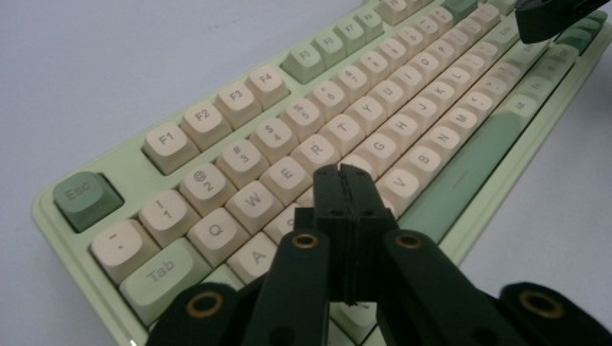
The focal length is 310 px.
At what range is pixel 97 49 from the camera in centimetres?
22.3

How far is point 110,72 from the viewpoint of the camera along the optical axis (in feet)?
0.69

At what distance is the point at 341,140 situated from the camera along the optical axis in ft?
0.49

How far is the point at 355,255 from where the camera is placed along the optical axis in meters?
0.08

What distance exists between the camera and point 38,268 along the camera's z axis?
5.48 inches

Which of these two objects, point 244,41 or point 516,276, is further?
point 244,41

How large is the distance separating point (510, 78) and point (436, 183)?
0.316ft

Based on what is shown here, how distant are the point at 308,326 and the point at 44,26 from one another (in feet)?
0.99

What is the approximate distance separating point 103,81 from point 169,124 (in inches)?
4.27

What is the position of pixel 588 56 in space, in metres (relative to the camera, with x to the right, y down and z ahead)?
(0.192, -0.080, 0.212)

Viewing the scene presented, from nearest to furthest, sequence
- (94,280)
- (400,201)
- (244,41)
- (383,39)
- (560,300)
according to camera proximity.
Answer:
(560,300)
(94,280)
(400,201)
(383,39)
(244,41)

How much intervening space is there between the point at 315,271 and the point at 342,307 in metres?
0.04

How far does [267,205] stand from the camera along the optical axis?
0.13 metres

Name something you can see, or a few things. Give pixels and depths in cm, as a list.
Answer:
- green Esc key [84, 198]: 11.8 cm

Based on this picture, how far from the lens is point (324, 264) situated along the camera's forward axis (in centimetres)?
6.3

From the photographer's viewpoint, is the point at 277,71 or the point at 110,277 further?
the point at 277,71

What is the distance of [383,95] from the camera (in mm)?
167

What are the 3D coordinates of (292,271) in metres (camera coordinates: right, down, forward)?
(-0.003, 0.019, 0.061)
